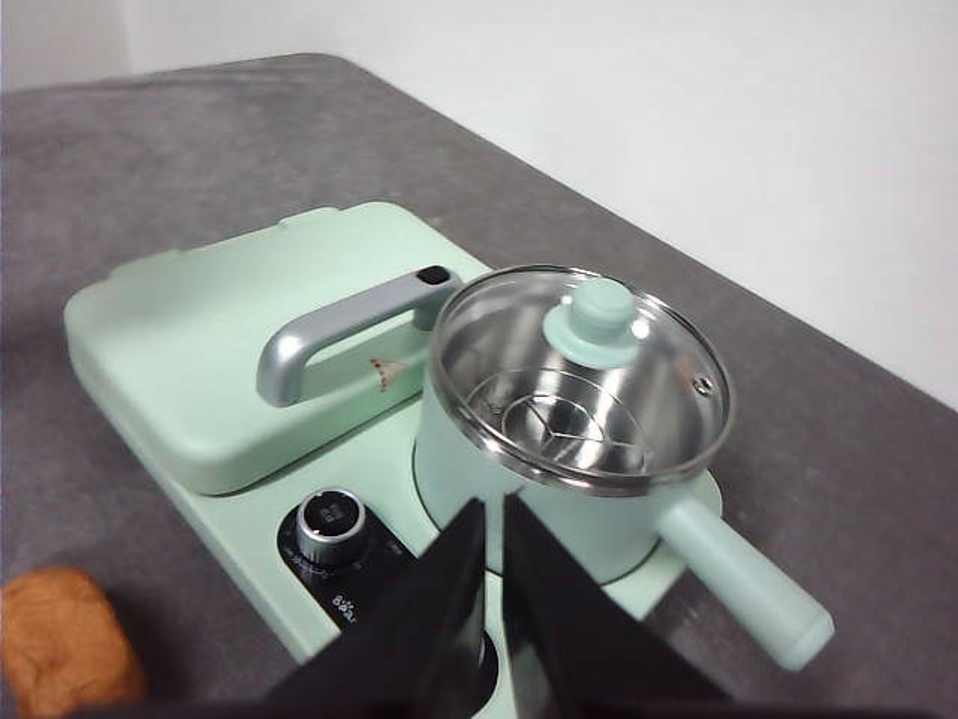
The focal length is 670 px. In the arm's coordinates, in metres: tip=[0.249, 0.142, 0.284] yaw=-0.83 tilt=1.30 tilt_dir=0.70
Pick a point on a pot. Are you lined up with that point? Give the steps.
Pot: at (583, 373)
Where the gripper would land, going straight down: below the image
Offset right in the image ≈ 0.065 m
Offset up in the image ≈ 0.191 m
Image right, in the arm's axes = (cos(yaw), sin(yaw)) = (cos(-0.83), sin(-0.83)) = (0.675, -0.738)
Image up, in the arm's axes = (-sin(yaw), cos(yaw)) = (0.738, 0.675)
Move = offset right × image right + offset up × image up = 0.065 × (0.675, -0.738) + 0.191 × (0.738, 0.675) = (0.185, 0.081) m
Target = tip + move = (0.249, 0.142) + (0.185, 0.081) = (0.434, 0.223) m
Distance to move = √(0.185² + 0.081²) = 0.202 m
Lined up (within 0.02 m)? 0.202 ≥ 0.02, so no
